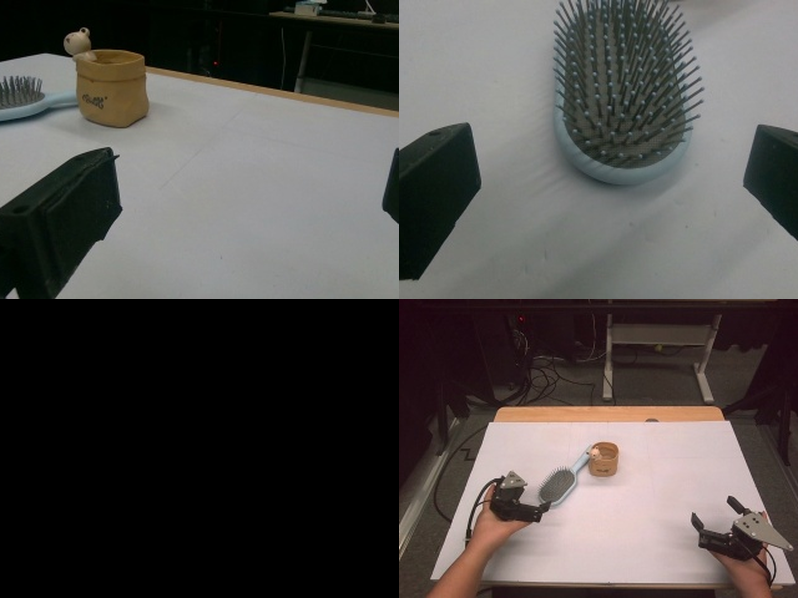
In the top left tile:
170 millimeters of clearance, enough for the pot @ x=112, y=87?
Yes
Please tell me the depth of the pot @ x=112, y=87 as seen from the camera. (in millimeters) Just the number.
296
